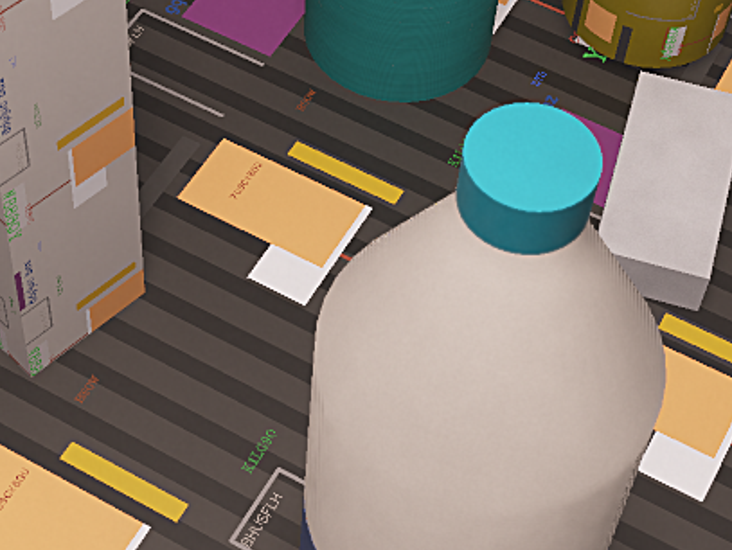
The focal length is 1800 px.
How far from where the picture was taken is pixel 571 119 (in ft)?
1.296

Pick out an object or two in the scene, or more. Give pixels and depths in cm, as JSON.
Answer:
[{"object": "bottle", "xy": [468, 450], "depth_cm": 42.1}]

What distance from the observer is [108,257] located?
69.4cm

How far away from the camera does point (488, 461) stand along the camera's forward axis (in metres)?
0.422

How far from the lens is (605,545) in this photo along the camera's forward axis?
1.589 feet

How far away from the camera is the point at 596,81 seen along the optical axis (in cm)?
81.6
